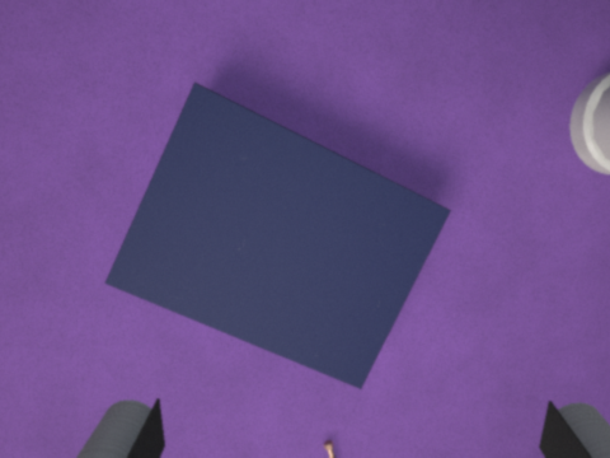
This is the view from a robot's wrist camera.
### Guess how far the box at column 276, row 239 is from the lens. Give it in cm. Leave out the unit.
33.1

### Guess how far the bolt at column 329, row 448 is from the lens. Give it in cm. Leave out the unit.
39.5

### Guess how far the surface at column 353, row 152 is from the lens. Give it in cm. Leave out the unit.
37.0

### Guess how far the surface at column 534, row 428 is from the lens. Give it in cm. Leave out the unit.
41.4

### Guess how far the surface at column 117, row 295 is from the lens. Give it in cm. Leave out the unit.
37.3

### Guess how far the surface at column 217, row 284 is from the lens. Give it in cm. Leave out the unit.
33.3

